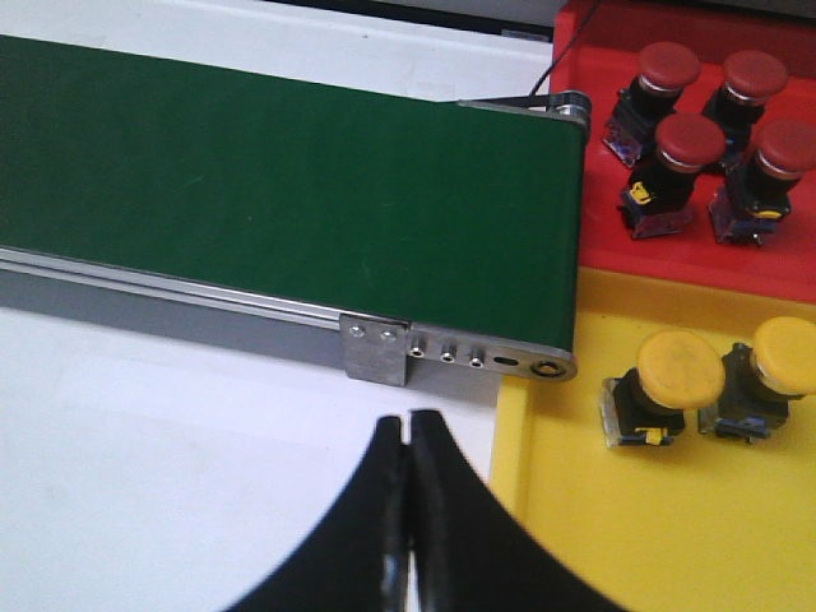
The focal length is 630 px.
The in-plane displacement between the gripper axis and the yellow tray at (612, 537) amounts to 98 mm to the right and 152 mm down.
Relative to the camera, the red tray at (689, 262) sits at a depth of 399 mm.
The approach-axis offset between the TCP and the end bracket at (384, 351) is 189 mm.
Laterally, the end bracket at (384, 351) lies away from the gripper tips by 14 mm to the left.
The axial distance from the jaws to the yellow tray at (612, 537) is 152 mm.
In the photo, the red tray at (689, 262) is found to the right of the gripper.
